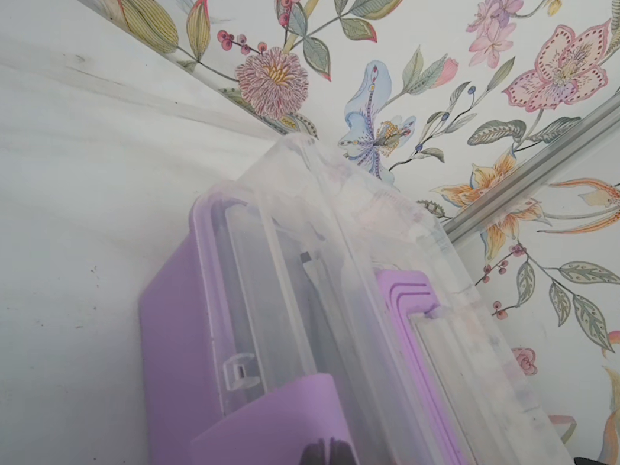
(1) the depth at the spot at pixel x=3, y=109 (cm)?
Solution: That's 23.2cm.
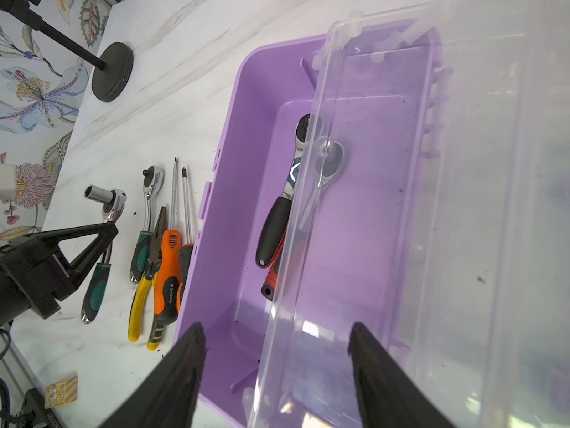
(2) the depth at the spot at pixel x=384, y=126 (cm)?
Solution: That's 21.7cm.
